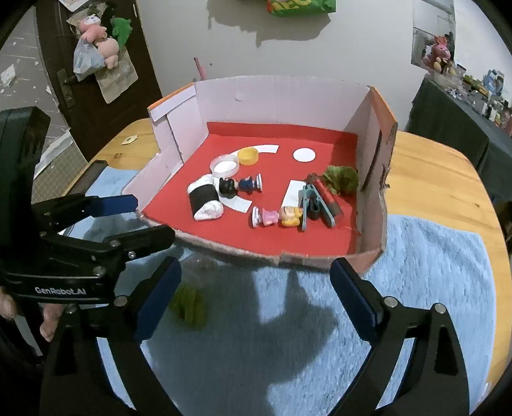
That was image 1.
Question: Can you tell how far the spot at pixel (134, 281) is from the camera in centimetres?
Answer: 18.3 centimetres

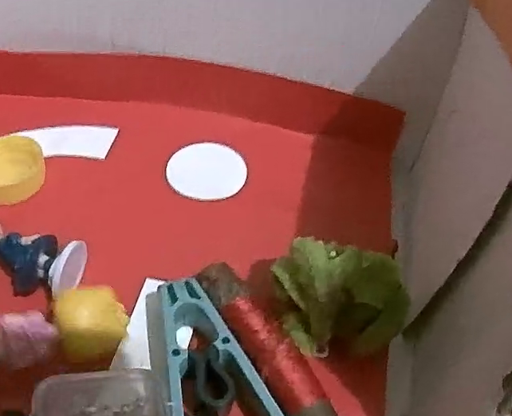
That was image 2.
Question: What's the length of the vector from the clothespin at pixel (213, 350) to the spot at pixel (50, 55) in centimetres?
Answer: 15.3 centimetres

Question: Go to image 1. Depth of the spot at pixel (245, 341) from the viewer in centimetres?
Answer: 14.0 centimetres

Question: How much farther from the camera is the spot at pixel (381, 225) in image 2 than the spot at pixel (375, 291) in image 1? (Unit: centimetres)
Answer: 11.7 centimetres

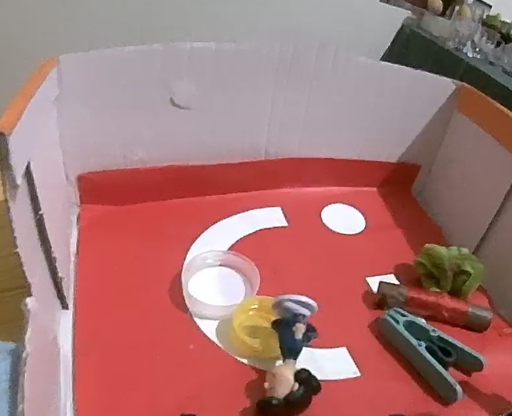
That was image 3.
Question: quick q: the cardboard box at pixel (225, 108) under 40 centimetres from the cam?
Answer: yes

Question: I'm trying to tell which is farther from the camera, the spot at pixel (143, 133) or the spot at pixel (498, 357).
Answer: the spot at pixel (143, 133)

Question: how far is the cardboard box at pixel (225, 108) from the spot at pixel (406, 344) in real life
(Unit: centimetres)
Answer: 17.9 centimetres

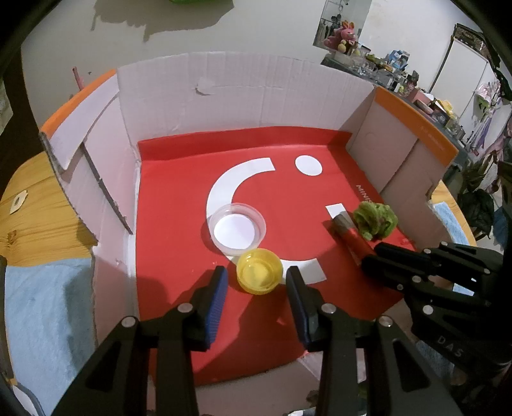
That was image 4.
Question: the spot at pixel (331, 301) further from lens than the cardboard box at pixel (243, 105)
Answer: no

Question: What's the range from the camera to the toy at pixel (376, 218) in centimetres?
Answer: 14.7 centimetres

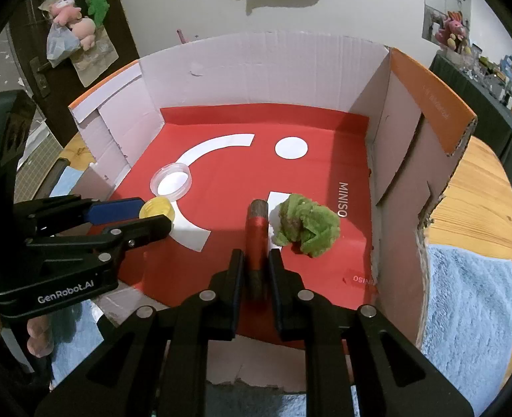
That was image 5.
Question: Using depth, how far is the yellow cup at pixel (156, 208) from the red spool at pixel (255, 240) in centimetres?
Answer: 9.2 centimetres

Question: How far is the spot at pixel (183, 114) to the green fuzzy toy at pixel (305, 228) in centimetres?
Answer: 21.2 centimetres

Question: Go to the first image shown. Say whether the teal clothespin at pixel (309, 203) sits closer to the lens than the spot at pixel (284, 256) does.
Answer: no

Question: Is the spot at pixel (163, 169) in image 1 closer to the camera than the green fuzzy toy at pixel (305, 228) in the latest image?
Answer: no

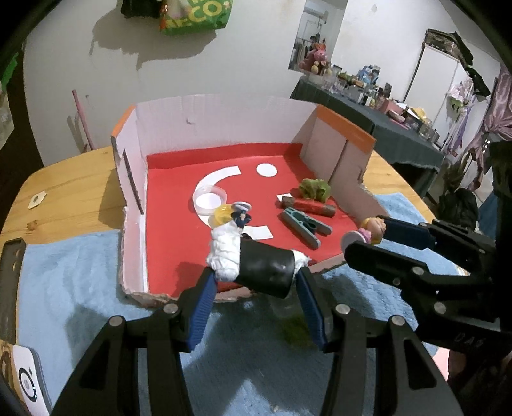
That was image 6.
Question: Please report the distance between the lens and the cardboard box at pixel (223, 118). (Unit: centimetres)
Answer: 24.9 centimetres

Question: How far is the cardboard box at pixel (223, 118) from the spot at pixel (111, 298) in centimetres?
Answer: 26.3 centimetres

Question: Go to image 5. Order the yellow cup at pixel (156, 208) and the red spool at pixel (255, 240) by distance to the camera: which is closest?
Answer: the red spool

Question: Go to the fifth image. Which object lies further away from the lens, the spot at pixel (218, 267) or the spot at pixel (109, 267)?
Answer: the spot at pixel (218, 267)

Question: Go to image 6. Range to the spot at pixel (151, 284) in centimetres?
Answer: 15.4 centimetres

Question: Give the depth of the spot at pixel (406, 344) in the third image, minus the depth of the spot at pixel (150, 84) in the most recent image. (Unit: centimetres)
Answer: -57.7 centimetres

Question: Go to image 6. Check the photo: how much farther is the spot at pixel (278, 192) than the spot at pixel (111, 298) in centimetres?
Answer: 13.3 centimetres

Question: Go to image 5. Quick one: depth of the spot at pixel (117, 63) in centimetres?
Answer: 89.3 centimetres

